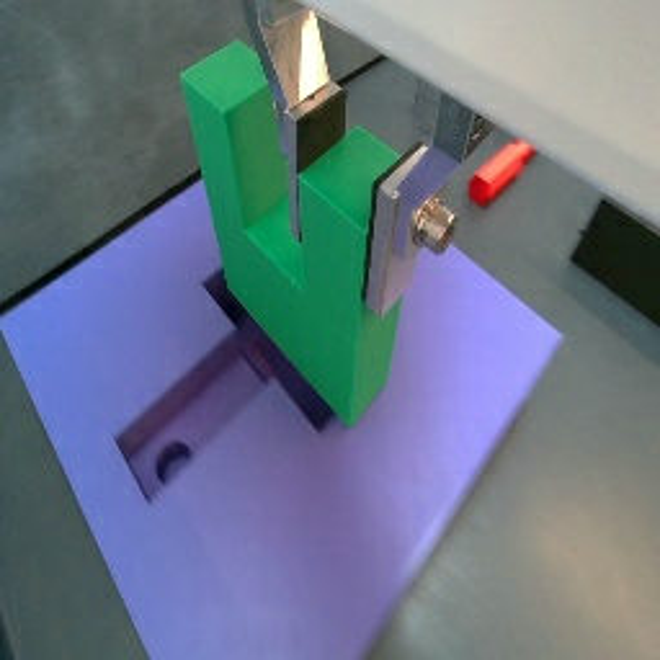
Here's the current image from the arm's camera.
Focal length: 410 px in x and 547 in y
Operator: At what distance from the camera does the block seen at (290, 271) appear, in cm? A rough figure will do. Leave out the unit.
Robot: 18
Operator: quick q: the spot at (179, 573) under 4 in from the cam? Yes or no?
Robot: No
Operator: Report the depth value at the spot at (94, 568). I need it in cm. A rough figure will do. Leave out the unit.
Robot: 22
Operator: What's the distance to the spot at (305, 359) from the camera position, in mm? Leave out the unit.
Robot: 205
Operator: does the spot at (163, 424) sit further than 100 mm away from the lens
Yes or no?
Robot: Yes
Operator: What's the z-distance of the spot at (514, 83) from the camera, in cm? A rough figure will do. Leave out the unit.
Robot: 6
